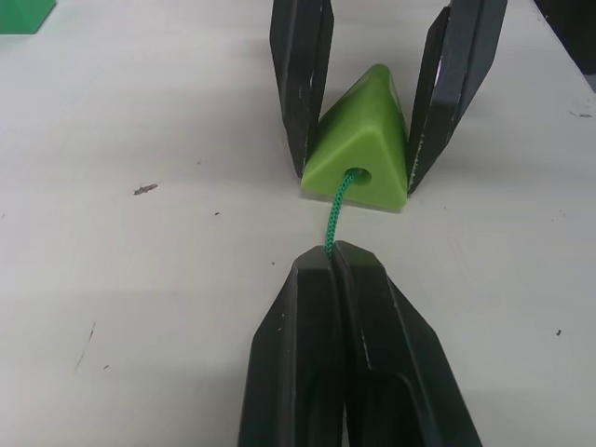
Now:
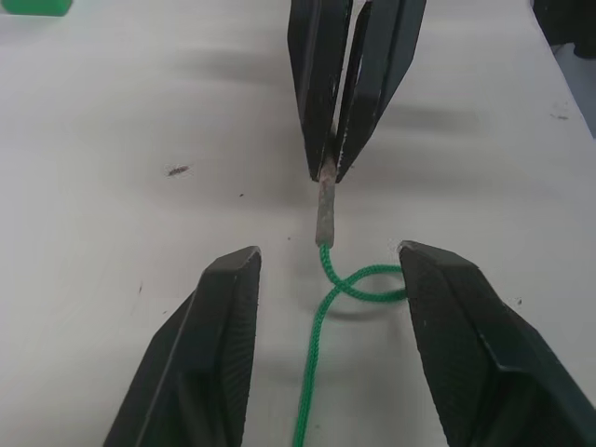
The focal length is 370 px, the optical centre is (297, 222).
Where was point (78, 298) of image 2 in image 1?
[11, 346]
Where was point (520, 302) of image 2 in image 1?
[563, 335]
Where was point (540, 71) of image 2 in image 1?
[554, 68]
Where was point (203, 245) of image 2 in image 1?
[168, 275]
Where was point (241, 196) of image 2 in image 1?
[216, 215]
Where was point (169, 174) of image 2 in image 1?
[133, 194]
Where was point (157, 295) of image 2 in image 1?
[109, 339]
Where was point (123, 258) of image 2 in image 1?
[71, 294]
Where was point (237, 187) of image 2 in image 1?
[211, 206]
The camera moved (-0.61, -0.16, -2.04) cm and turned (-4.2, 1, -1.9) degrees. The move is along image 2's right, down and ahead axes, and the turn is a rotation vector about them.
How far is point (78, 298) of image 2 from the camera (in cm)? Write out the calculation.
Match in image 1: (11, 346)
Lens distortion: small
With the camera's turn undone = (11, 346) rotated by (4.2, -1, 1.9) degrees = (3, 308)
Parallax in x = 3 - 78 = -75 px
Pixels from centre = 3 - 297 = -294 px
Depth = (focal length * move right - pixels from centre * move ahead) / parallax = (370 * (-0.61) - (-294) * (-2.04)) / (-75) = (-225.7 - 599.76) / (-75) = -825.46 / (-75) = 11.0 cm
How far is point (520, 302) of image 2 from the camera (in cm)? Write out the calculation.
Match in image 1: (563, 335)
Lens distortion: small
With the camera's turn undone = (563, 335) rotated by (4.2, -1, 1.9) degrees = (545, 313)
Parallax in x = 545 - 520 = 25 px
Pixels from centre = 545 - 297 = 248 px
Depth = (focal length * move right - pixels from centre * move ahead) / parallax = (370 * (-0.61) - 248 * (-2.04)) / 25 = (-225.7 - (-505.92)) / 25 = 280.22 / 25 = 11.2 cm
